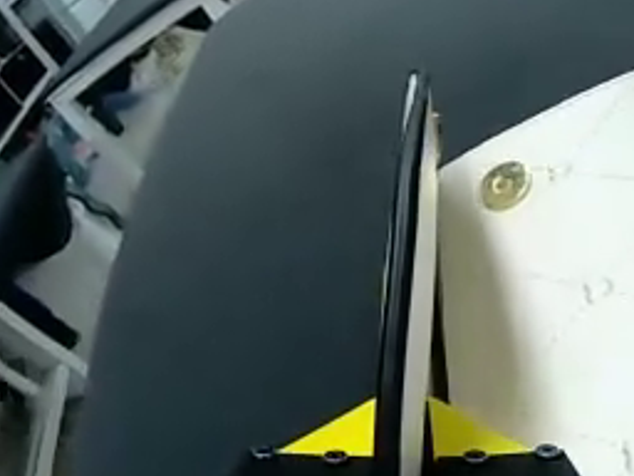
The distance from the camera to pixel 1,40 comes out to 354.3 centimeters.
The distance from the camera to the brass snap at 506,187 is 18.0 centimeters.
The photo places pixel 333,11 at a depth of 52.5 centimeters.
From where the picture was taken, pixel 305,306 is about 27.9 centimeters away.
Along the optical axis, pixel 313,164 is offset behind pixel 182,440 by 8.7 centimeters.
